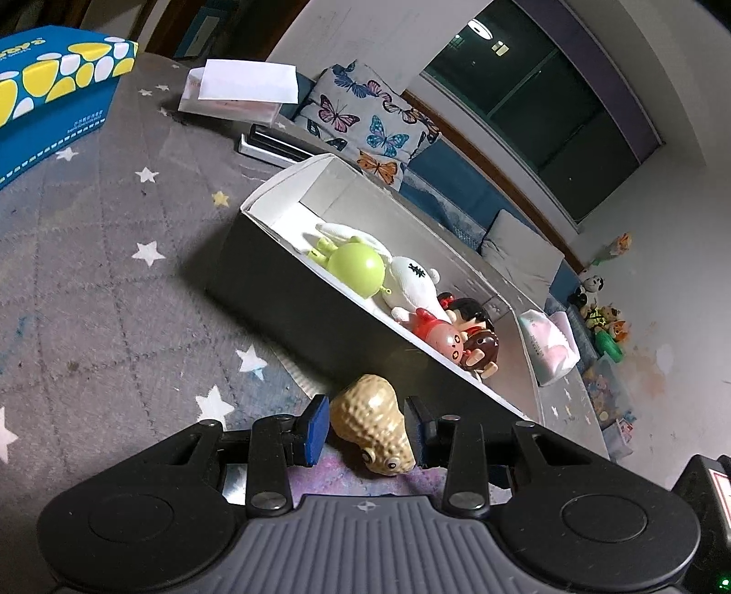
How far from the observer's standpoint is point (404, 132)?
148.9cm

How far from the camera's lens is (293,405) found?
8.25 inches

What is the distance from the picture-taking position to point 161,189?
0.237 meters

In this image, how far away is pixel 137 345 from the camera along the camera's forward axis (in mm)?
161

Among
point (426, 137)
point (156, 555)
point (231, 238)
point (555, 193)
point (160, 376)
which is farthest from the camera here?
point (555, 193)

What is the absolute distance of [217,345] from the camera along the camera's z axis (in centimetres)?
19.8

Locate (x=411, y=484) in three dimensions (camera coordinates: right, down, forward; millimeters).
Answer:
(32, 119, 226)

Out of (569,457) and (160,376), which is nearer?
(569,457)

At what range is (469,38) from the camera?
5.929 feet

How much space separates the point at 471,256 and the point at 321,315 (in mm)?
539

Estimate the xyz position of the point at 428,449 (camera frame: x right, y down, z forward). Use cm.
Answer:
(2.0, 4.3, 10.8)

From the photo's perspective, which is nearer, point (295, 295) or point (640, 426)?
point (295, 295)

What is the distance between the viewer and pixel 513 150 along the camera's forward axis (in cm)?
229.1

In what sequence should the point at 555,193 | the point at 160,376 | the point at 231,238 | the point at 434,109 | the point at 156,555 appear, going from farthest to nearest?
the point at 555,193 > the point at 434,109 > the point at 231,238 > the point at 160,376 > the point at 156,555

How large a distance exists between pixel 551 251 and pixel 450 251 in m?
2.010

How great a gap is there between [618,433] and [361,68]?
2460 millimetres

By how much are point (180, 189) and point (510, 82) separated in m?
2.816

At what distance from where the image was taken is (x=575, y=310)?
7.382 ft

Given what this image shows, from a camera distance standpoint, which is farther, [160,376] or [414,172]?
[414,172]

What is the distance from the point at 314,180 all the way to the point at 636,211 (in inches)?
123.02

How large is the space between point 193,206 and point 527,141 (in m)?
2.948

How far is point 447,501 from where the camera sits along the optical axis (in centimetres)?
6.2

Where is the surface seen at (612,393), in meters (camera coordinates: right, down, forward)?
(1.468, 0.432, 1.624)
